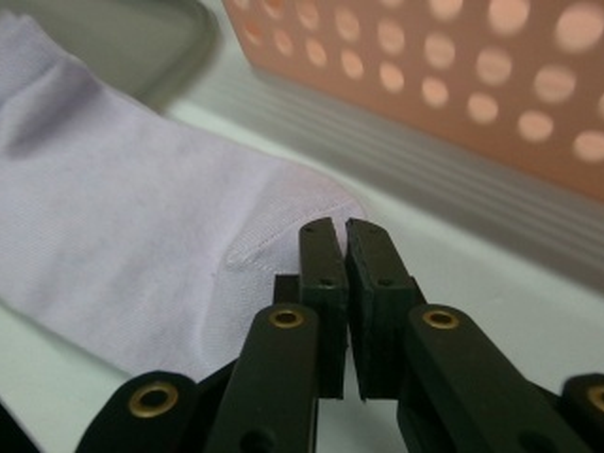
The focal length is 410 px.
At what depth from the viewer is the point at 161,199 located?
13.4cm

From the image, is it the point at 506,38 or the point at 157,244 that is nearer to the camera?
the point at 506,38

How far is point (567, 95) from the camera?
0.098 metres

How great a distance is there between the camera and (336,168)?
146mm

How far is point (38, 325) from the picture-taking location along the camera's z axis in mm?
127

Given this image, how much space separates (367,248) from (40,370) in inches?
4.37

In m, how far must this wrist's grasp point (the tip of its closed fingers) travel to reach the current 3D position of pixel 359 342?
0.038

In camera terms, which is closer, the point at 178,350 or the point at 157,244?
the point at 178,350

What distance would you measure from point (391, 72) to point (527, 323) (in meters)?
0.084

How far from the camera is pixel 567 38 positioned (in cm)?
8.8

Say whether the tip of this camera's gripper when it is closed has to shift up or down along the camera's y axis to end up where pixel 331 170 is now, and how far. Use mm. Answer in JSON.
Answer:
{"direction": "up", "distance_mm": 28}

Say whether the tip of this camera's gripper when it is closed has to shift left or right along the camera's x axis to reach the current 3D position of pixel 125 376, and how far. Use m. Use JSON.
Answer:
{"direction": "left", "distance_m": 0.055}

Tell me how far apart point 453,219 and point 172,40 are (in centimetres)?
15.7

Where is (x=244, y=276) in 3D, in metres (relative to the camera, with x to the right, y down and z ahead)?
(-0.014, 0.013, 0.103)

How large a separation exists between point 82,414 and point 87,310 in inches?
1.24

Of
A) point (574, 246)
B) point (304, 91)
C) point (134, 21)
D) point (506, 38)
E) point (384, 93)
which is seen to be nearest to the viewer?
point (506, 38)

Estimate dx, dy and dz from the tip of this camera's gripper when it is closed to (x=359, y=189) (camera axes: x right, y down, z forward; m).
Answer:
(0.010, -0.021, 0.028)

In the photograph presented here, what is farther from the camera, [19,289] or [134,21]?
[134,21]

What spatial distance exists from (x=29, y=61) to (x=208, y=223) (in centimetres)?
10.4

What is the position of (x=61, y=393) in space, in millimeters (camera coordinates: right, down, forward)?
(-72, 50, 122)

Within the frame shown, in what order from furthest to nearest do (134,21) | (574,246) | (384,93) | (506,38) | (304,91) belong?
(134,21) → (304,91) → (384,93) → (574,246) → (506,38)

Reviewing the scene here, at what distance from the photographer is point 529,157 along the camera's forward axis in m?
0.122

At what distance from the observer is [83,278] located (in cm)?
11.9

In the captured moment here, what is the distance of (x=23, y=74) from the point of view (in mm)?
156

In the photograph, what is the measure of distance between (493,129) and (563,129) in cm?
1.9

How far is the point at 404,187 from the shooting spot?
0.137 meters

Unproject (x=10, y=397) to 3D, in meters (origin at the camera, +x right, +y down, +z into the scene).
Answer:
(-0.089, 0.052, 0.124)
